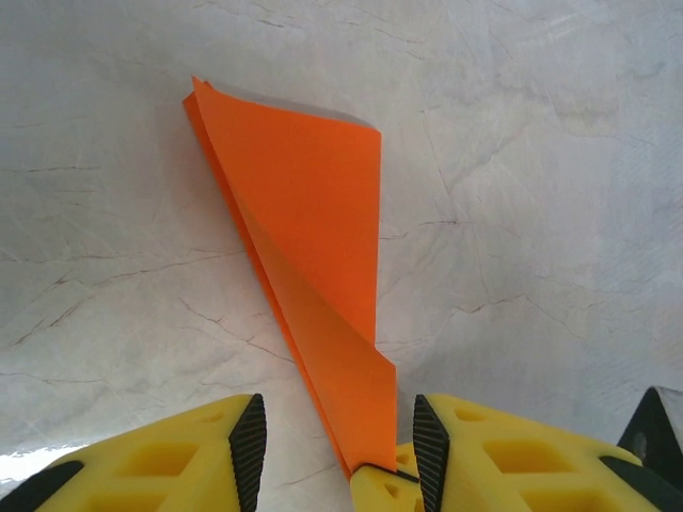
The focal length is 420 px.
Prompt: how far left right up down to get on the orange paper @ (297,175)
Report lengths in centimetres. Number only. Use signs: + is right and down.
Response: (-1.5, -3.1)

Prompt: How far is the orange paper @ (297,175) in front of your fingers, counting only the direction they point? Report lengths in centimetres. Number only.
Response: 8.9

